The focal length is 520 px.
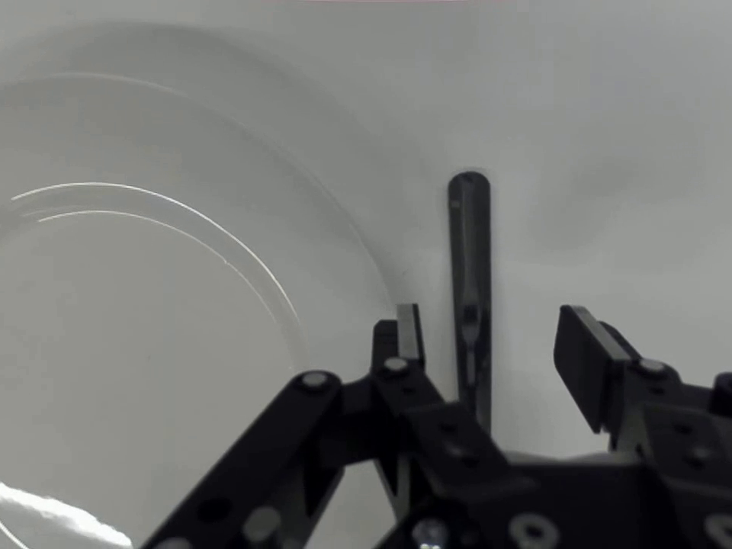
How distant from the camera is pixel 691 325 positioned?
18.9 cm

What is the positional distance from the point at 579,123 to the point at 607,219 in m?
0.037

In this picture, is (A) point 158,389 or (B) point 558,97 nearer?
(B) point 558,97

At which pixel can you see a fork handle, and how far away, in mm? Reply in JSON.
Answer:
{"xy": [470, 236], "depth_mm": 198}

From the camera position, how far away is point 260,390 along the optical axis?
0.678 ft

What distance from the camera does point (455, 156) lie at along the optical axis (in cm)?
19.7

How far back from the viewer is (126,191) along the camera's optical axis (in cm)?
20.9

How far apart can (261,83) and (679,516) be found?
0.628 ft

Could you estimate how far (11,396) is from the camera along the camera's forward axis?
0.728 feet

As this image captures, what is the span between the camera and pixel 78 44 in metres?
0.213

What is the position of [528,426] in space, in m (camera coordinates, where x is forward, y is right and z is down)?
(0.199, 0.063, 0.059)

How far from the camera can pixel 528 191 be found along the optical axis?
0.637 ft

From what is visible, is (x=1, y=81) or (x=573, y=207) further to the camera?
(x=1, y=81)

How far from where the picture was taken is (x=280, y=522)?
82 mm

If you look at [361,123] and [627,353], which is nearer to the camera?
[627,353]

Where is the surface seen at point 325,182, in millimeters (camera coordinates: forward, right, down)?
(203, -15, -36)

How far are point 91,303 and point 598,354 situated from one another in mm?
189

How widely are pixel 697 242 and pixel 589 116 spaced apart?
61mm
